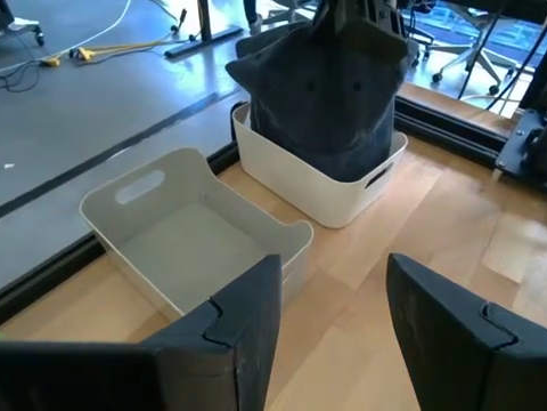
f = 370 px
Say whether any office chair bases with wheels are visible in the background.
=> Yes, they are visible.
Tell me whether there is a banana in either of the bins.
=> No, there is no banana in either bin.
What's the distance between the gripper's fingertips and the dark hat at x=321, y=103 (centimeters)?
=> 29.9
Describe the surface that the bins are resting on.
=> The bins are resting on a light wooden surface with a plank pattern.
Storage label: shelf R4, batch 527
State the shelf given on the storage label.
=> Shelf R4
